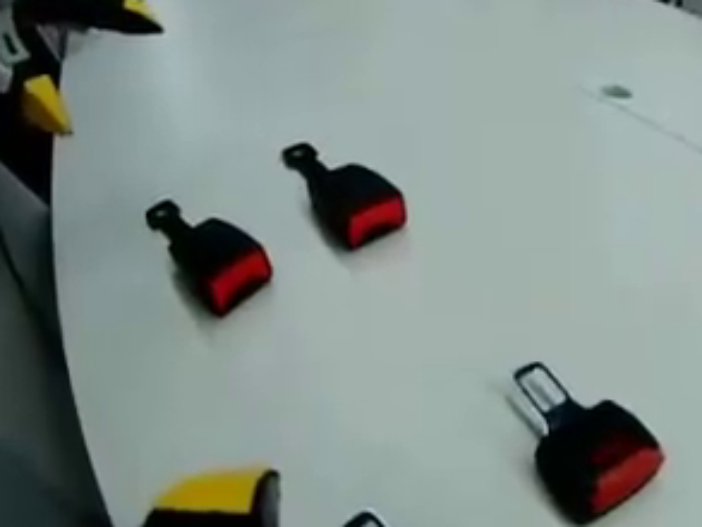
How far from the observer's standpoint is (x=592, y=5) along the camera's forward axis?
81.0 centimetres

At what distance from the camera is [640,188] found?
0.370 m

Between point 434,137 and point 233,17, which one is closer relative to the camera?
point 434,137

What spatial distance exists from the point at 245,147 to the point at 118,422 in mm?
286

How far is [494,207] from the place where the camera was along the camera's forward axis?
1.206 ft

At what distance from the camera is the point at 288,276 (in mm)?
340

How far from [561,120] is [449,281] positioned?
10.02 inches

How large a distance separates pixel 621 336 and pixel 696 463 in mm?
92

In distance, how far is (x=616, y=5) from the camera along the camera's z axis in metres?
0.822

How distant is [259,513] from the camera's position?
0.097m

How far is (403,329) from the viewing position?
0.296 m

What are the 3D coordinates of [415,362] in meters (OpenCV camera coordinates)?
(0.035, 0.055, 0.277)

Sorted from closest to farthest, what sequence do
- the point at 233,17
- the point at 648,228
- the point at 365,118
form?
the point at 648,228
the point at 365,118
the point at 233,17

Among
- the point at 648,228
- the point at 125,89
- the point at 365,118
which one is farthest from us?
the point at 125,89

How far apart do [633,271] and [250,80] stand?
49.7 centimetres

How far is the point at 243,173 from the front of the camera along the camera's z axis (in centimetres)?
43.9

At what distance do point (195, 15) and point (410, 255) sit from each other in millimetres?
843

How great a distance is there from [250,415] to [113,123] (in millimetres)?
464

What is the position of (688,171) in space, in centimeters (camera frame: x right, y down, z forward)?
(30.3, -8.7, 38.3)

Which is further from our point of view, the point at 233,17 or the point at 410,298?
the point at 233,17

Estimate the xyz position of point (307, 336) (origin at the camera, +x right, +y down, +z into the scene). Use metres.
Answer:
(-0.027, 0.043, 0.301)

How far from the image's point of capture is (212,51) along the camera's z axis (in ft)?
2.350
